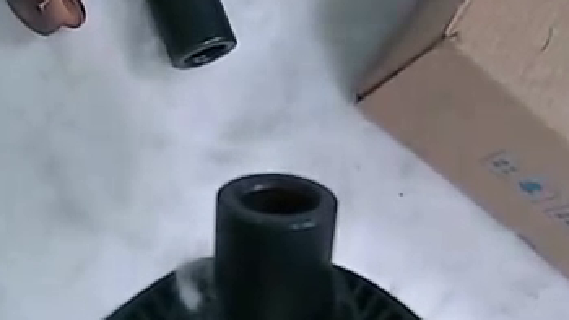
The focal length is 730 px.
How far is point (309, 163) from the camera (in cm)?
19.6
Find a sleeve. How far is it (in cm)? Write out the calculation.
Pixel: (272, 276)
Endpoints: (214, 291), (335, 299)
Size in the image = sqrt((335 - 214)**2 + (299 - 291)**2) = 121 px
Real size ~ 1.9 cm
Distance = focal length * real size / size in the image = 730 * 1.9 / 121 = 11.5 cm
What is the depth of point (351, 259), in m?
0.193
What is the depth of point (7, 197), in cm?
17.2
